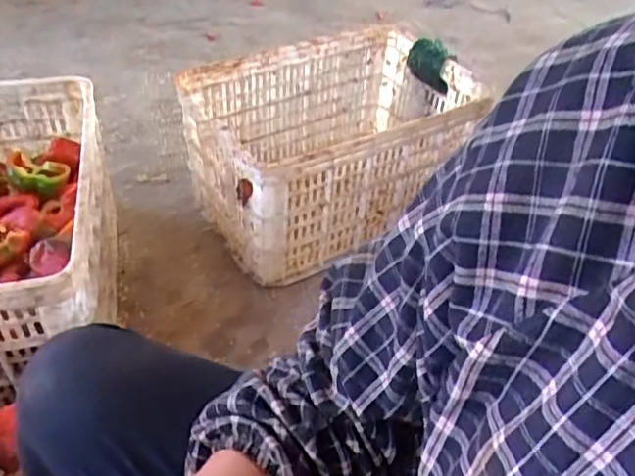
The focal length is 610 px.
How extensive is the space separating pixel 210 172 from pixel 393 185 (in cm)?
34.7

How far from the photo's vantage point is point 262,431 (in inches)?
14.37

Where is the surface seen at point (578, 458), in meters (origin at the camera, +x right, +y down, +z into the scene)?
(0.093, 0.079, 0.218)

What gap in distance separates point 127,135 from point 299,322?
0.709 metres

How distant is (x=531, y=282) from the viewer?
0.230 meters

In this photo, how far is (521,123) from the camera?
255 mm

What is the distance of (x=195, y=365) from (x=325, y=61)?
3.474ft

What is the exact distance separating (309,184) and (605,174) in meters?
0.817

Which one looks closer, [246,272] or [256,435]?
[256,435]

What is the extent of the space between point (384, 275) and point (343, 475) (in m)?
0.131

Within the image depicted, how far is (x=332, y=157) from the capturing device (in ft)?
3.340

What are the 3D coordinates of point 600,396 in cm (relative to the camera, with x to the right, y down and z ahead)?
(9.7, 5.4, 20.9)

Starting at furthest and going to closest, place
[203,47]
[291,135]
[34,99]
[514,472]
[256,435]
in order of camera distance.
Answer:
[203,47] → [291,135] → [34,99] → [256,435] → [514,472]

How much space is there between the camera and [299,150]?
1.478 m

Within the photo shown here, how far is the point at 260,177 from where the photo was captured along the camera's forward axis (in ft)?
3.139

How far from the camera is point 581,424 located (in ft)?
0.707

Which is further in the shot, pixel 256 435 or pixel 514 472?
pixel 256 435

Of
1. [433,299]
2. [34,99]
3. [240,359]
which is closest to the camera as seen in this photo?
[433,299]

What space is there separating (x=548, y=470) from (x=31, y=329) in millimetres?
742

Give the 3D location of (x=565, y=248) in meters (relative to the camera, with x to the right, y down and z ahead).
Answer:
(0.090, 0.004, 0.221)

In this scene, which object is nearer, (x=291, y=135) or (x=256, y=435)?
(x=256, y=435)

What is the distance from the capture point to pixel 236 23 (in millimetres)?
1989

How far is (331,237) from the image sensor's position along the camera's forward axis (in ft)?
3.795
